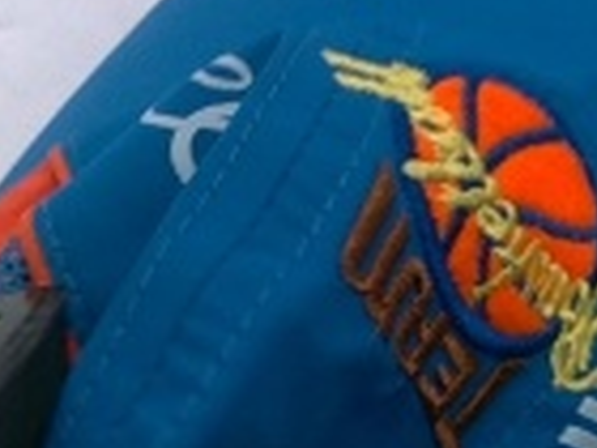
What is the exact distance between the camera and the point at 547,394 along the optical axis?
11.3 cm

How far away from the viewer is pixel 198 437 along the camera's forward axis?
0.301 ft

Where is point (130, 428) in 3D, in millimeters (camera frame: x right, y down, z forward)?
(-17, 21, 92)

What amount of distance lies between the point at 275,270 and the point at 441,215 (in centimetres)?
2.5

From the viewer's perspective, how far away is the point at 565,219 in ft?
0.395

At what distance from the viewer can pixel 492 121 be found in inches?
4.98

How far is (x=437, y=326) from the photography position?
0.110 metres

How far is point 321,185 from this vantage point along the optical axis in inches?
4.32

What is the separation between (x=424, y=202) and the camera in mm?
115

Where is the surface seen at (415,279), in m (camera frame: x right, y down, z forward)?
(0.014, 0.007, 0.110)

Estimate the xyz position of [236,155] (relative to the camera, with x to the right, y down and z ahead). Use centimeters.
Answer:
(-0.7, -0.8, 11.1)

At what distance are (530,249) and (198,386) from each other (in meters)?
0.048

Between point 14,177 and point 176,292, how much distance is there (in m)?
0.071

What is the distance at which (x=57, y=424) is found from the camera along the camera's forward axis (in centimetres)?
9.3

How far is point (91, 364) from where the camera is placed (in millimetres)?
97

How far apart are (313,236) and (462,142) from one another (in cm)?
2.9
